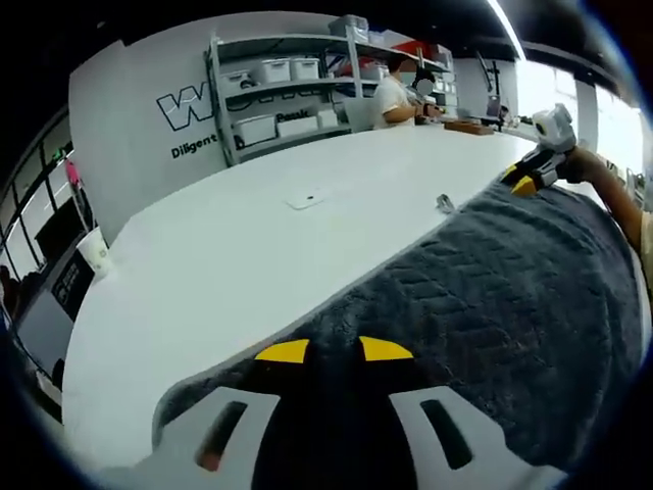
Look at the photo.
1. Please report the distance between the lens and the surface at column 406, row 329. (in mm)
Around 117 millimeters.
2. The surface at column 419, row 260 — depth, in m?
Looks like 0.17 meters.
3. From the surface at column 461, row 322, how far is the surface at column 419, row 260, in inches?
The distance is about 3 inches.
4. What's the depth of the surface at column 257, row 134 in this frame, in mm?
About 1878 millimeters.
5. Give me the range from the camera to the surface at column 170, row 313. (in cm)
Estimated at 16 centimeters.
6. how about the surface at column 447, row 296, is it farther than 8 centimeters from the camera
yes
